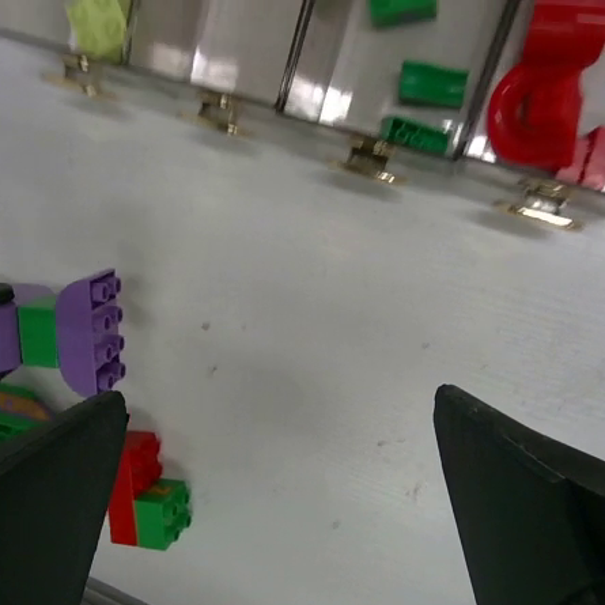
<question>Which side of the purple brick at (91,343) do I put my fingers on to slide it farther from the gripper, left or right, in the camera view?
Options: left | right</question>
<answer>right</answer>
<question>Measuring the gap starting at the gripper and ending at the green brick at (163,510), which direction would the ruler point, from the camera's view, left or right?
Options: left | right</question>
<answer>left</answer>
